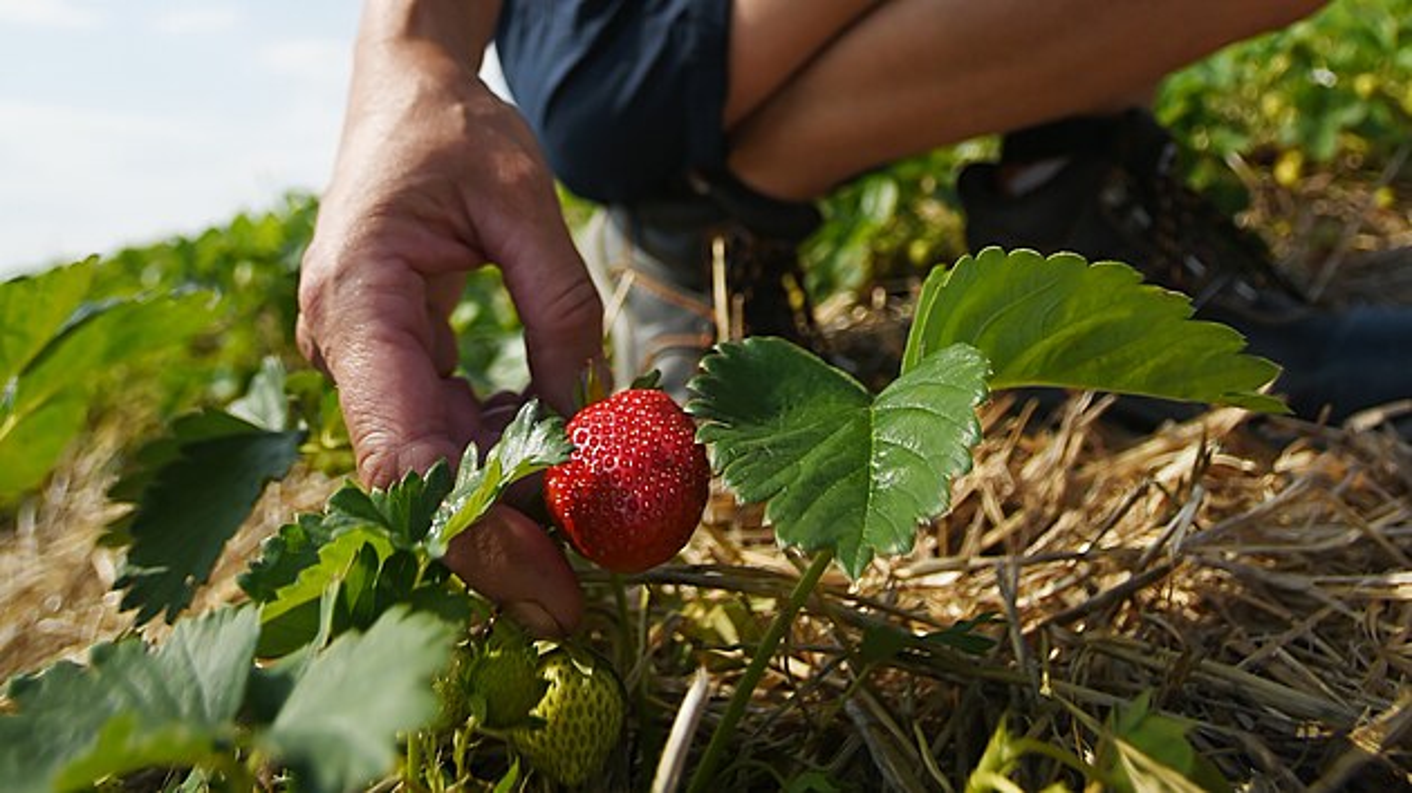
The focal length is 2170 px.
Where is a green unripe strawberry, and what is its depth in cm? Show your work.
Location: (491, 679)
Opposite edges: (442, 724), (532, 644)
Size in pixels = √((532 - 442)² + (724 - 644)²) = 120 px
True size ≈ 2.4 cm
Depth = focal length · true size / size in pixels = 2170 · 2.4 / 120 = 43.4 cm
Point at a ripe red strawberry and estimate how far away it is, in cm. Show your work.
Location: (630, 480)
Opposite edges: (612, 570), (651, 390)
Size in pixels = √((651 - 612)² + (570 - 390)²) = 184 px
True size ≈ 3.7 cm
Depth = focal length · true size / size in pixels = 2170 · 3.7 / 184 = 43.6 cm
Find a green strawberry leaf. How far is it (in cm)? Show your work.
Location: (1083, 330)
Opposite edges: (922, 294), (1276, 375)
Size in pixels = √((1276 - 922)² + (375 - 294)²) = 363 px
True size ≈ 7.3 cm
Depth = focal length · true size / size in pixels = 2170 · 7.3 / 363 = 43.6 cm
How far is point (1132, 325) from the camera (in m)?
0.433
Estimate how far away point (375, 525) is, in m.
0.407
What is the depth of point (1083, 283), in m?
0.425
